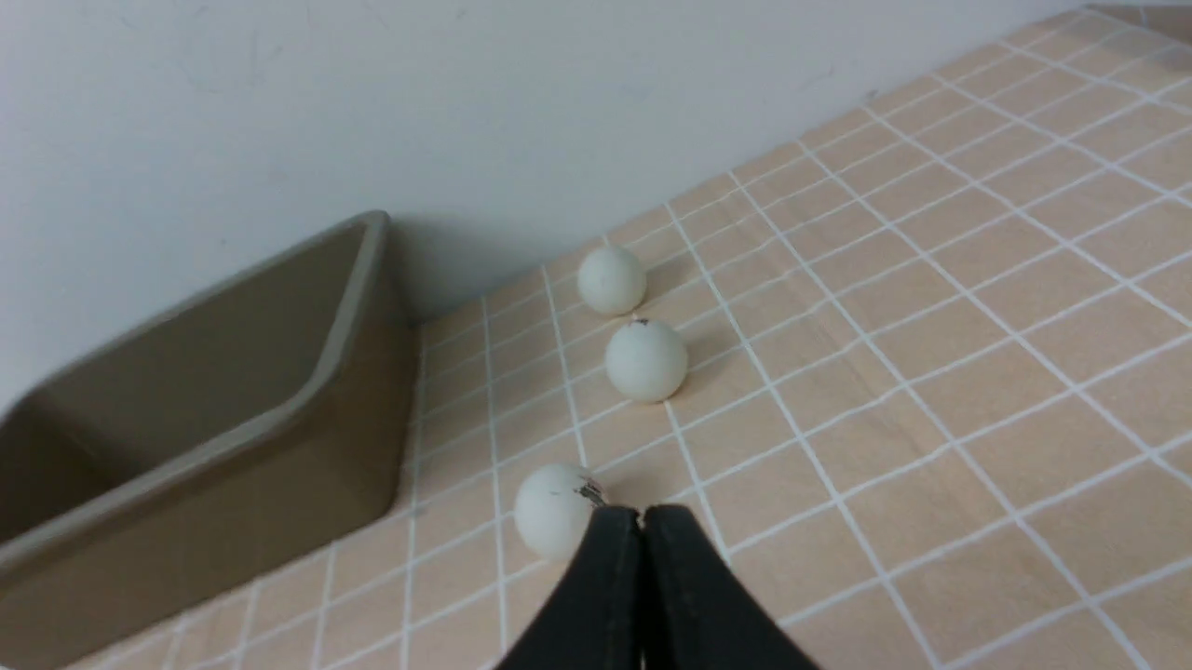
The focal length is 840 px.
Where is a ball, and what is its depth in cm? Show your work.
Location: (647, 350)
Opposite edges: (646, 319), (646, 402)
Span in pixels = 402 - 319 = 83 px
Physical span ≈ 4.0 cm
Distance from the camera = focal length * physical span / span in pixels = 840 * 4.0 / 83 = 40.5 cm
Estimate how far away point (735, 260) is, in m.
0.483
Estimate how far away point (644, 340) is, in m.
0.393
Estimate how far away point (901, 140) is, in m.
0.506
